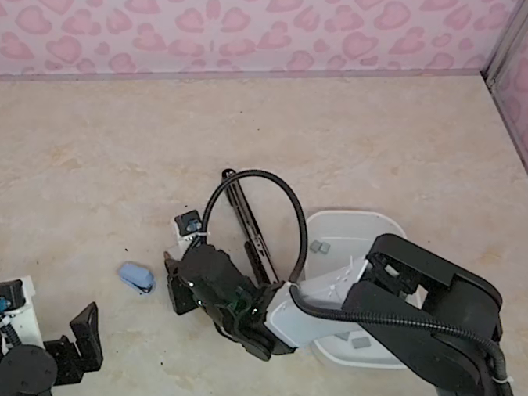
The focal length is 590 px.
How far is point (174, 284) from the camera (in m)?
0.849
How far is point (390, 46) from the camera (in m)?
1.214
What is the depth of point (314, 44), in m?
1.214
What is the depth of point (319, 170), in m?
1.083
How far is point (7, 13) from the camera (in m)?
1.143
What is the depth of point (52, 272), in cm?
96.0
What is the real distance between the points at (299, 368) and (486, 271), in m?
0.359
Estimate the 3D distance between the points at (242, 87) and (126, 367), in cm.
60.0
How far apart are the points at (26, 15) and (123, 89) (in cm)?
24.4
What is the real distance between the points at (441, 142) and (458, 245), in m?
0.226
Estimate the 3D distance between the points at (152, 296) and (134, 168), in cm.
25.4
